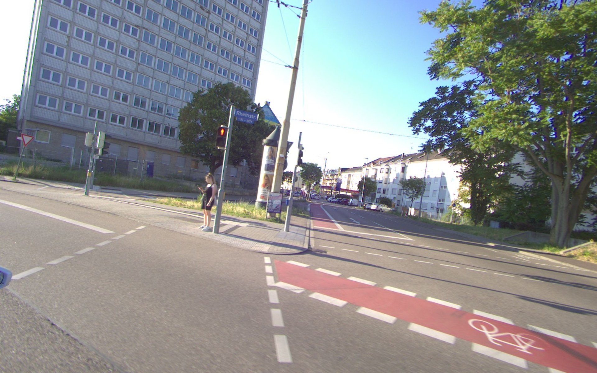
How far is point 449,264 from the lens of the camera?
29.1ft

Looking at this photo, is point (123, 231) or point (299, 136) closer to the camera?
point (123, 231)

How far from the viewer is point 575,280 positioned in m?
8.99

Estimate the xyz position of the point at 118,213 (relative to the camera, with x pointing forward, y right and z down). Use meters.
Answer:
(9.76, -5.77, 0.56)

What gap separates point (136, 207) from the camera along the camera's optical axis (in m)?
12.0

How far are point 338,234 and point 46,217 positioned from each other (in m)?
9.50

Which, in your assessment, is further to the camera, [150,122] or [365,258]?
[150,122]

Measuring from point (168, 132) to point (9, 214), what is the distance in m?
44.8

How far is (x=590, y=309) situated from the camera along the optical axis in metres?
5.85

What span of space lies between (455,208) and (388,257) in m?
50.3

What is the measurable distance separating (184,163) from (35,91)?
58.1ft

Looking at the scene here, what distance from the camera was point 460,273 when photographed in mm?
7648

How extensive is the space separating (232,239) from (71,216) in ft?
15.2

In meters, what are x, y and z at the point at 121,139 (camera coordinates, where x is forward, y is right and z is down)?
(38.24, -22.26, -6.71)

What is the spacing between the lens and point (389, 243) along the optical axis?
1180cm

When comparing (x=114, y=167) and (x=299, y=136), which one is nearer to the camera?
(x=299, y=136)

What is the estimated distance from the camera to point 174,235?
7.76m

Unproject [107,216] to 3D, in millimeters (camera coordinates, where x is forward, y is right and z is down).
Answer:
(9243, -5797, 630)

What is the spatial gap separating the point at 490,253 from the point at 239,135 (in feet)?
73.8

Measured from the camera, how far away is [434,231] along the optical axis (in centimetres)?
2271

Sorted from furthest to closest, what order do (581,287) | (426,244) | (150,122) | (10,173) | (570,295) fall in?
(150,122)
(10,173)
(426,244)
(581,287)
(570,295)

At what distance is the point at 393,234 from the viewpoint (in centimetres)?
1576

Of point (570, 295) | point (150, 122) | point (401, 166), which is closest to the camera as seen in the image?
point (570, 295)
